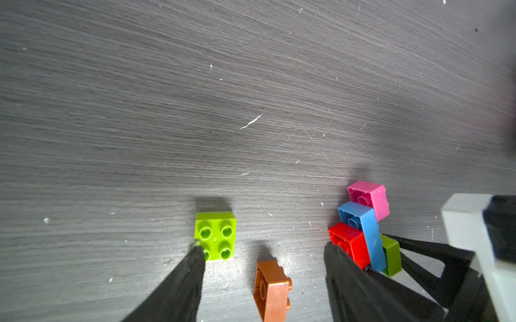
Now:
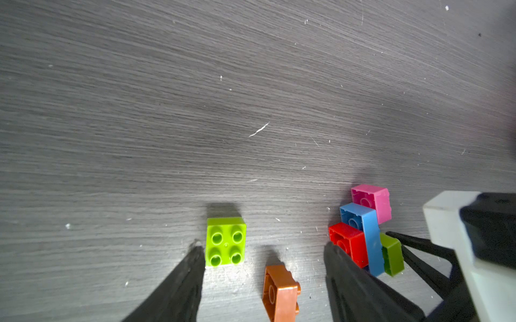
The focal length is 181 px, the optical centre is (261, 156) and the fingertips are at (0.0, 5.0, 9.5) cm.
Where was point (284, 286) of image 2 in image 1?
[275, 281]
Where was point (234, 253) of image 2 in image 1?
[224, 248]
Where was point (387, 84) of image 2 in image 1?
[383, 77]
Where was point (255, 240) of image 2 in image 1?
[246, 235]
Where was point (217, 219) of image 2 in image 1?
[206, 213]
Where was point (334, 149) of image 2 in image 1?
[328, 143]
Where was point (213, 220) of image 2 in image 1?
[202, 214]
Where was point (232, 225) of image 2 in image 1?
[221, 219]
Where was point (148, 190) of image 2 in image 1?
[133, 183]
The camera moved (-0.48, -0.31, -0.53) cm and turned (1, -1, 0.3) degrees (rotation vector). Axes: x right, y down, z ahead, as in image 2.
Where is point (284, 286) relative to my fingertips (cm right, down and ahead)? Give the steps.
Match in image 1: (275, 281)
Lens distortion: small
With the camera's turn undone = (275, 281) rotated by (-1, 1, -0.3) degrees = (279, 286)
Parallax in x = 279 - 284 = -5 px, too small to triangulate
Depth ≈ 14.8 cm
Right of the camera ≈ 1.9 cm
Down from the camera ≈ 10.0 cm
Offset = (right, down, depth) - fingertips = (1.9, 10.0, 14.8) - (0.0, 5.0, 9.5) = (1.9, 5.0, 5.3) cm
Between the fingers? no
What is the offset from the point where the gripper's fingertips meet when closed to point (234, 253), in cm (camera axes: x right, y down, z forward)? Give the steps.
Match in image 1: (224, 248)
Lens distortion: small
With the camera's turn undone = (224, 248) rotated by (-1, 1, -0.3) degrees = (227, 252)
Parallax in x = 227 - 234 = -7 px, too small to triangulate
Depth ≈ 13.9 cm
Right of the camera ≈ -2.0 cm
Down from the camera ≈ 7.0 cm
Offset = (right, down, depth) - fingertips = (-2.0, 7.0, 13.9) - (0.0, 5.0, 9.5) = (-2.0, 2.0, 4.4) cm
Between the fingers? no
